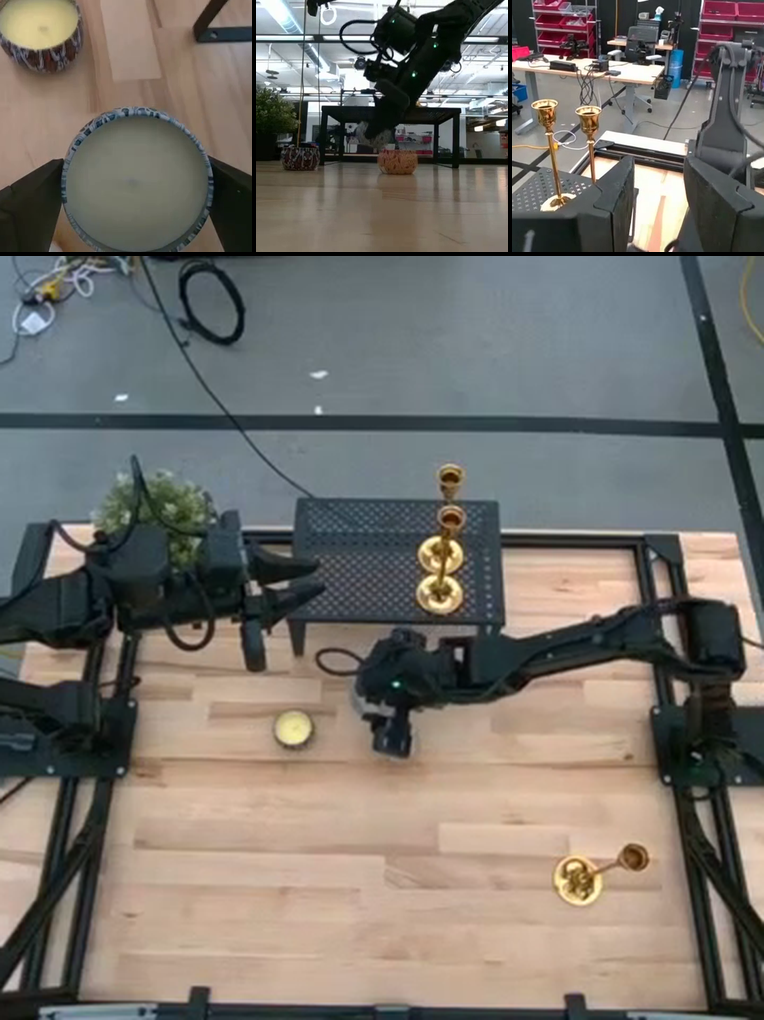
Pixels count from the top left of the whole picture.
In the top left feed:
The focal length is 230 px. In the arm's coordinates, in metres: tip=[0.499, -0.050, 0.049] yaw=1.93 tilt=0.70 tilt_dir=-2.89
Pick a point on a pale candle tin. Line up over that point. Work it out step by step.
Pale candle tin: pixel (137, 178)
Going straight down, the gripper lands at: (132, 165)
Offset right in the picture ≈ -0.001 m
Offset up in the picture ≈ -0.007 m
Picture right, in the arm's axes = (cos(yaw), sin(yaw)) = (cos(1.93), sin(1.93)) = (-0.352, 0.936)
Picture up, in the arm's axes = (-sin(yaw), cos(yaw)) = (-0.936, -0.352)
Move = offset right * picture right + offset up * picture up = -0.001 * (-0.352, 0.936) + (-0.007) * (-0.936, -0.352) = (0.007, 0.002) m
Goal = tip + move = (0.499, -0.050) + (0.007, 0.002) = (0.506, -0.048) m
Length of the move = sqrt(0.007^2 + 0.002^2) = 0.007 m
Lined up before moving (within 0.02 m)? 0.007 < 0.02, so yes
